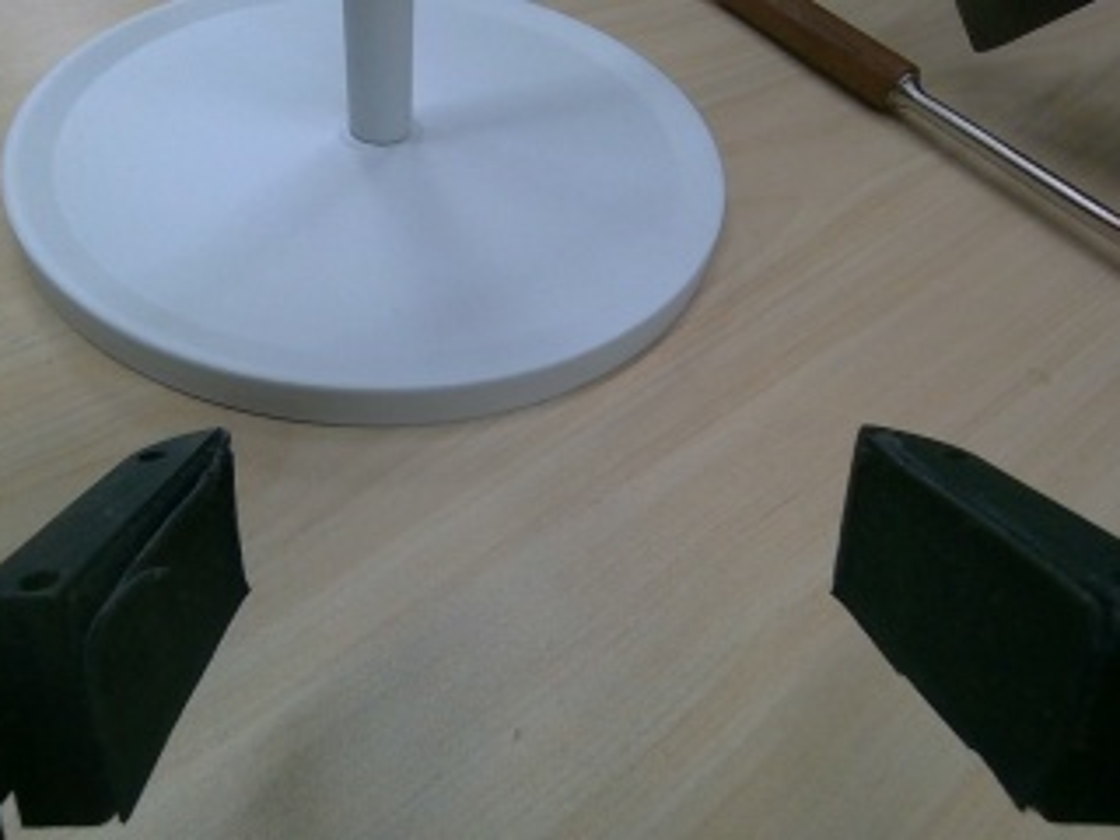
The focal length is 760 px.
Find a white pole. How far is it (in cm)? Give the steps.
Position in the image: (369, 47)
Opposite edges: (348, 71), (411, 71)
Span in the image = 411 - 348 = 63 px
Physical span ≈ 1.7 cm
Distance = focal length × physical span / span in the image = 760 × 1.7 / 63 = 20.5 cm
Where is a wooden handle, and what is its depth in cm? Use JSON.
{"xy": [880, 64], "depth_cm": 27.8}
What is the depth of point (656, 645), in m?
0.15
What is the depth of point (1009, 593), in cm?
7.0
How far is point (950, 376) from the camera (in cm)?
20.2
